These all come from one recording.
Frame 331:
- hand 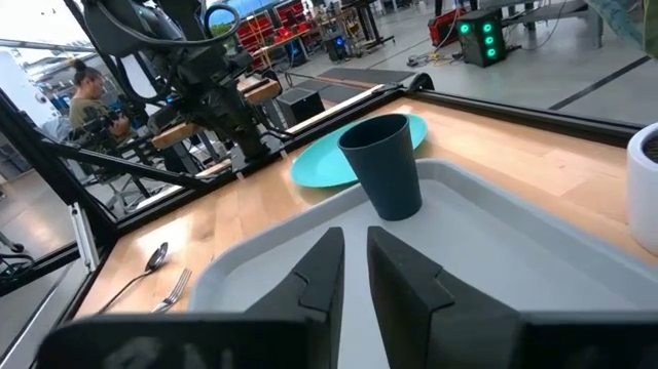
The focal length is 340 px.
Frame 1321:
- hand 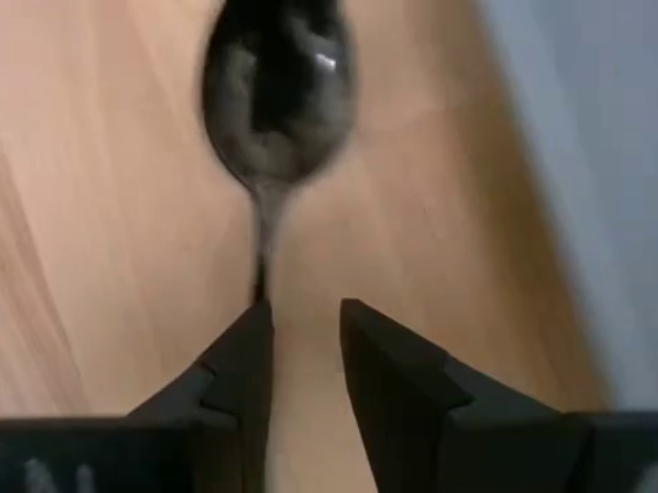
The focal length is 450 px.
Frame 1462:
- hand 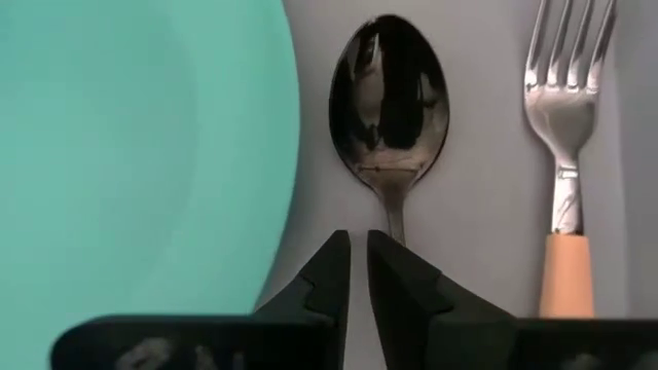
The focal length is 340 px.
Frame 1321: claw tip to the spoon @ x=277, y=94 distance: 5.6 cm.
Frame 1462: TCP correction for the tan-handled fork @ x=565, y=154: Right 6.4 cm and up 2.8 cm.
